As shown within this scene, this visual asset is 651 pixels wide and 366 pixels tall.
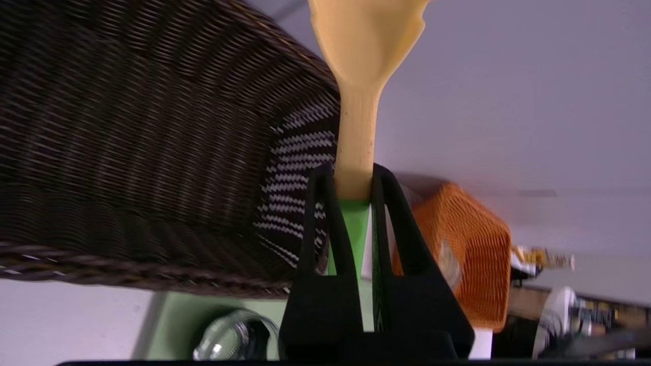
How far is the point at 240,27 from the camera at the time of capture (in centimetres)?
24.1

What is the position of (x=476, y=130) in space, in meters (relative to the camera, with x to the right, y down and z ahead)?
(0.163, -0.053, 0.346)

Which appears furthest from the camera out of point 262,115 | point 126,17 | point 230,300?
point 262,115

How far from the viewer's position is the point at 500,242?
0.606m

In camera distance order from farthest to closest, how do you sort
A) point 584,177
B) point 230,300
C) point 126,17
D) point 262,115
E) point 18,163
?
point 584,177 > point 262,115 > point 230,300 > point 126,17 > point 18,163

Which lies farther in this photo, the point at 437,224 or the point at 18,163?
the point at 437,224

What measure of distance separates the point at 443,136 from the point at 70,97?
1.147 feet

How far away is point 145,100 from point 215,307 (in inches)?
7.81

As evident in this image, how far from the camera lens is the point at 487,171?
431mm

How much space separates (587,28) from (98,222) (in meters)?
0.342

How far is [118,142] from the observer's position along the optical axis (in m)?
0.258

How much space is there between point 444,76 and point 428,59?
0.083 feet

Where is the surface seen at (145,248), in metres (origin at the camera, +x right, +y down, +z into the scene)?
(-0.112, 0.043, 0.207)

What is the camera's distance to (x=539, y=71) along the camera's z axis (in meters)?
0.251

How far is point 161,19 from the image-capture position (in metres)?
0.241

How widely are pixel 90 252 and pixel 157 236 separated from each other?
5.7 cm

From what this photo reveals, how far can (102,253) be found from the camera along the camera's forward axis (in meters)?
0.180

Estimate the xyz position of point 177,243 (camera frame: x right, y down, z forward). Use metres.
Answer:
(-0.105, 0.045, 0.236)

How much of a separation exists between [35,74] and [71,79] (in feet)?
0.065

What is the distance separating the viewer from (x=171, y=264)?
0.657 feet

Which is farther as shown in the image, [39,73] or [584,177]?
[584,177]

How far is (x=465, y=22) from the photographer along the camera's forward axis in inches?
8.80
